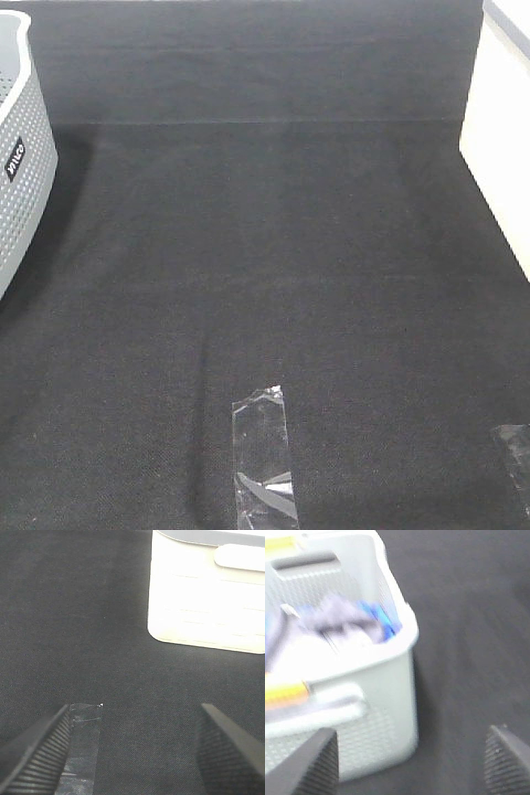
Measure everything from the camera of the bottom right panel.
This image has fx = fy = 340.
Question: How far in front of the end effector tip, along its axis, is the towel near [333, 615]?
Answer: About 41.8 cm.

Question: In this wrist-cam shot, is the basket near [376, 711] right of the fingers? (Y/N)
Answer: N.

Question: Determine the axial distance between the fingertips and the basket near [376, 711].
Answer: About 22.7 cm.

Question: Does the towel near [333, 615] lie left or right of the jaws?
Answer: Left.

